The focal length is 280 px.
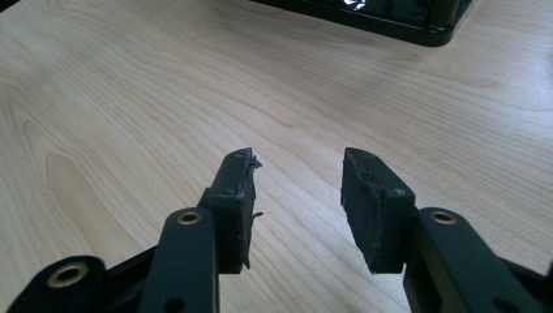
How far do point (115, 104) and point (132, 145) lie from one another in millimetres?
53

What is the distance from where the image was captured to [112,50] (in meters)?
0.283

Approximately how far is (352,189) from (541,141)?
0.132m

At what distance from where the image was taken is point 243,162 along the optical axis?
0.301 feet

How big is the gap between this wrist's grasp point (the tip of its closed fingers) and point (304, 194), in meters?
0.053

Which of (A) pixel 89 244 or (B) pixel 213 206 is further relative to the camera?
(A) pixel 89 244

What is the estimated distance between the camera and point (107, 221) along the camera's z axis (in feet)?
0.593

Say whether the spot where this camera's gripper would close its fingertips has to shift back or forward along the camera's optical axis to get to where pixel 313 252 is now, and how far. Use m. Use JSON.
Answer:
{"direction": "forward", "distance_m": 0.033}

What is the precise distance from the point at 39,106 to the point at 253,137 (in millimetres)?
217

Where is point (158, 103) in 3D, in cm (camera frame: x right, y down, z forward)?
(-9.5, -4.2, 22.8)

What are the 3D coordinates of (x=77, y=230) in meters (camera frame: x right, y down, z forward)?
(-0.128, 0.048, 0.182)

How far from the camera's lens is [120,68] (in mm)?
265

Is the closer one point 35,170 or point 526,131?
point 526,131

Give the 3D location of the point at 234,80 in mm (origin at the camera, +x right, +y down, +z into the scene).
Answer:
(-33, -60, 223)

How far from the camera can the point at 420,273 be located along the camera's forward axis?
0.066m

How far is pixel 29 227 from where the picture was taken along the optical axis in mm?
191

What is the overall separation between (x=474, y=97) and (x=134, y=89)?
25.4cm

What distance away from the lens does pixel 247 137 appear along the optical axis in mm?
192

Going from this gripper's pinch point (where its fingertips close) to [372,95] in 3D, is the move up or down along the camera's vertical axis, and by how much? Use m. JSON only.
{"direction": "up", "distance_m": 0.047}

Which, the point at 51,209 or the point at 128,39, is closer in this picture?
the point at 51,209

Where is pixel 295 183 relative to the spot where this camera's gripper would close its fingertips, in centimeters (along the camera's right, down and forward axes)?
(0.3, 0.9, 5.5)

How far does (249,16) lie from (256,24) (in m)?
0.016

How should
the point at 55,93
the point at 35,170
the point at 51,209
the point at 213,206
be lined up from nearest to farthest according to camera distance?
the point at 213,206 → the point at 51,209 → the point at 35,170 → the point at 55,93

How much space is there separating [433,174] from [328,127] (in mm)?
66

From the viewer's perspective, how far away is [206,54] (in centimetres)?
24.8

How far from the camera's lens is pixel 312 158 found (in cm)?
17.3

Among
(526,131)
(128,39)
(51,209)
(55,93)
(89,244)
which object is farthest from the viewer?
(128,39)
